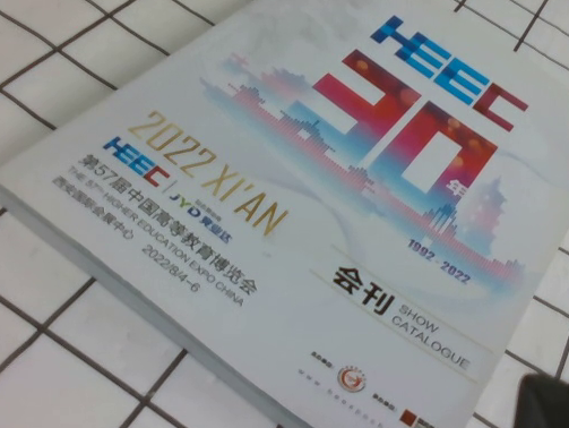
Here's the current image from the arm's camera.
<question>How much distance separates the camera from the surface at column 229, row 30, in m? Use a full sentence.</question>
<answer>From the lens, the surface at column 229, row 30 is about 0.374 meters away.</answer>
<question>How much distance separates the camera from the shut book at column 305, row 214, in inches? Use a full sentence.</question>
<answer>The shut book at column 305, row 214 sits 12.3 inches from the camera.</answer>
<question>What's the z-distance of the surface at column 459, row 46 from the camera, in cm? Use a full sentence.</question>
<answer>Looking through the camera, the surface at column 459, row 46 is about 42.5 centimeters away.</answer>
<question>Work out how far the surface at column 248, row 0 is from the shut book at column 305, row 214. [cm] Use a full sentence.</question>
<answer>The distance from the surface at column 248, row 0 to the shut book at column 305, row 214 is 16.5 centimeters.</answer>
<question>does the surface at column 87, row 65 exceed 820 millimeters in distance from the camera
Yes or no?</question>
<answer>no</answer>
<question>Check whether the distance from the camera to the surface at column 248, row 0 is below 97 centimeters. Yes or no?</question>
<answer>yes</answer>
